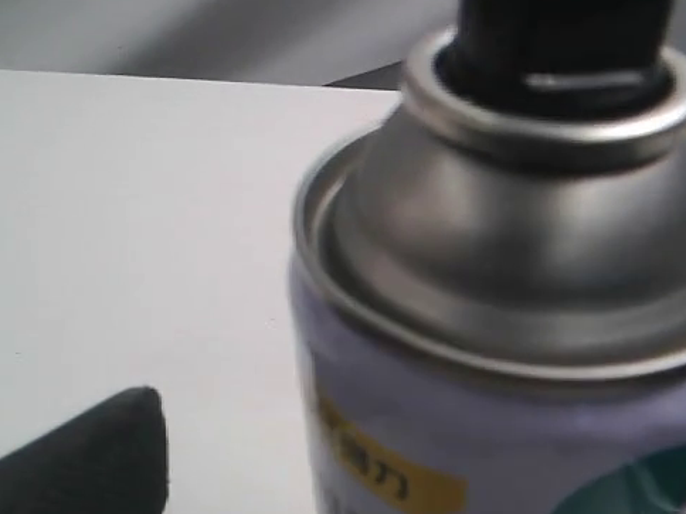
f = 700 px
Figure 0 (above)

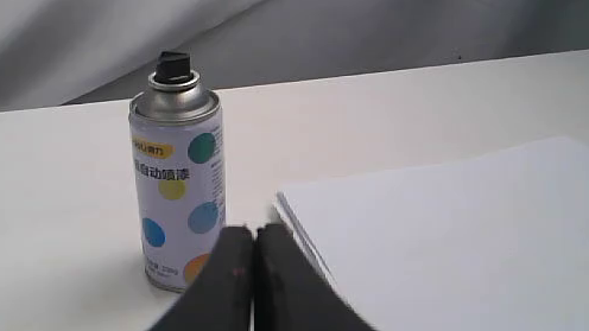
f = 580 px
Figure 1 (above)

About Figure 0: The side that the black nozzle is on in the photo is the right.
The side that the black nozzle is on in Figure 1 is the left.
